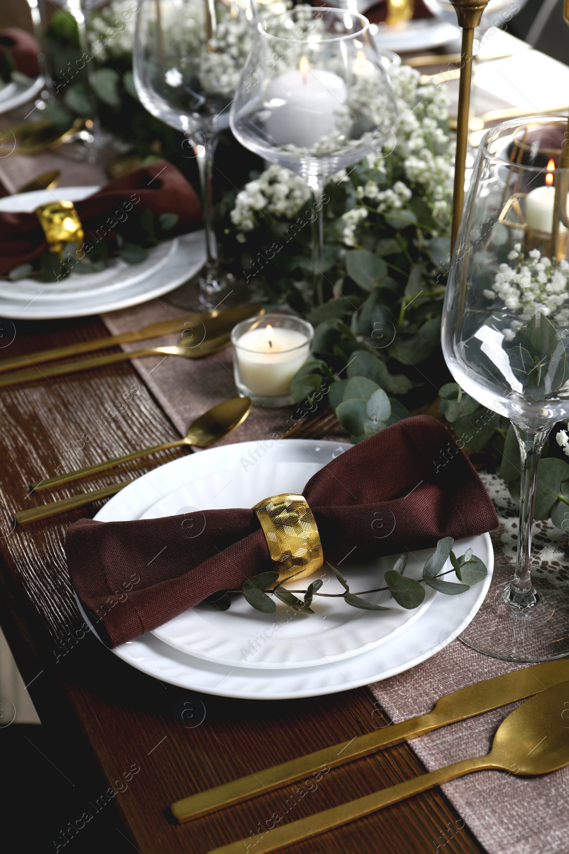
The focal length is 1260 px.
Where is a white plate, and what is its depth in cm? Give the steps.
Location: (283, 679)
Edges: (99, 518), (430, 655)
Size in pixels = √((430 − 99)² + (655 − 518)²) = 358 px
Physical size ≈ 21.4 cm
Distance from the camera = focal length × physical size / size in pixels = 1260 × 21.4 / 358 = 75.3 cm
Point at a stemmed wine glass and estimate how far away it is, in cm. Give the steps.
Location: (314, 101)
Edges: (309, 6), (319, 303)
Size in pixels = √((319 − 309)² + (303 − 6)²) = 297 px
Physical size ≈ 24.5 cm
Distance from the camera = focal length × physical size / size in pixels = 1260 × 24.5 / 297 = 103.9 cm
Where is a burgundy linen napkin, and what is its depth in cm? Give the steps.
Location: (233, 541)
Edges: (76, 589), (475, 473)
Size in pixels = √((475 − 76)² + (589 − 473)²) = 416 px
Physical size ≈ 26.7 cm
Distance from the camera = focal length × physical size / size in pixels = 1260 × 26.7 / 416 = 80.9 cm
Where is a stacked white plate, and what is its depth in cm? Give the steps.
Location: (283, 634)
Edges: (102, 508), (430, 655)
Size in pixels = √((430 − 102)² + (655 − 508)²) = 359 px
Physical size ≈ 21.8 cm
Distance from the camera = focal length × physical size / size in pixels = 1260 × 21.8 / 359 = 76.5 cm
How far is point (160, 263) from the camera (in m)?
1.221
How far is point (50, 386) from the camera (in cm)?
108.0
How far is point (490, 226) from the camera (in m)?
0.707
